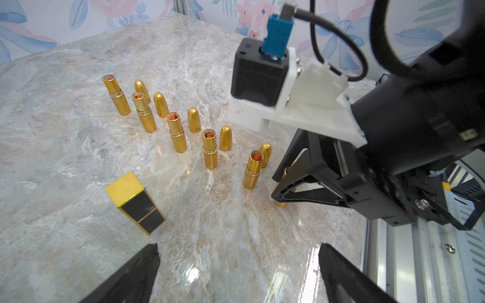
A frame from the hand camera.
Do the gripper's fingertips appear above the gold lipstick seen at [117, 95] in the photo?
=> no
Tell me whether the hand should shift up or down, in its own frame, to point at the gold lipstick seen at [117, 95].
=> up
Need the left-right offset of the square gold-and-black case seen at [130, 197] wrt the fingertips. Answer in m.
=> left 0.086 m
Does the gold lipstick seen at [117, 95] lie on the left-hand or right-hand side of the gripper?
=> left
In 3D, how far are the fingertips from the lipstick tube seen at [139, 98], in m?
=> 0.231 m
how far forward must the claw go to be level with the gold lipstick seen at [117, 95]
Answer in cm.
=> 21.7 cm
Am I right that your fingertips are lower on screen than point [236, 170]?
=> yes
